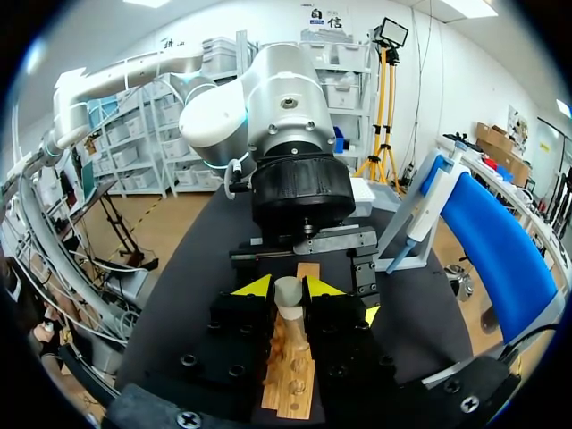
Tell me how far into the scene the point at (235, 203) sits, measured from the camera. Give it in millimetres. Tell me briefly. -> The point at (235, 203) appears at a camera distance of 617 millimetres.
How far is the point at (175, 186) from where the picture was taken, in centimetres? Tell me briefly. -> The depth of the point at (175, 186) is 221.0 centimetres.
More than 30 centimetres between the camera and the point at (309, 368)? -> No
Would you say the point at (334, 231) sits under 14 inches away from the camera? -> Yes
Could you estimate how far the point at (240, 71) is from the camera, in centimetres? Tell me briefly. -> The distance from the camera to the point at (240, 71) is 134.0 centimetres.
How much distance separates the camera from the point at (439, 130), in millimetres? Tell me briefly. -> The depth of the point at (439, 130) is 1830 millimetres.
